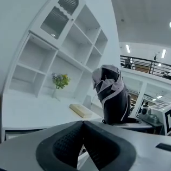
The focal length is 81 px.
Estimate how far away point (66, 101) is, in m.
1.132
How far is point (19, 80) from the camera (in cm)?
75.9
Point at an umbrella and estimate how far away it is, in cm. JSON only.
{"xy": [112, 98], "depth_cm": 17.6}
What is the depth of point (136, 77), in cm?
446.7
